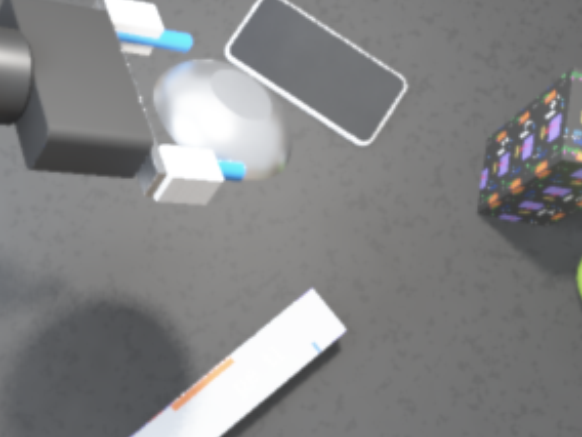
The distance of the bowl at pixel (224, 115) from the box at pixel (570, 148) is about 30.9 centimeters.
The Euclidean distance from pixel (562, 21) to pixel (142, 70) measures 38.9 centimeters.
The actual distance between pixel (140, 302) and pixel (363, 144) is close to 24.1 centimeters.
The range from the camera to pixel (363, 144) is 93.8 centimeters.
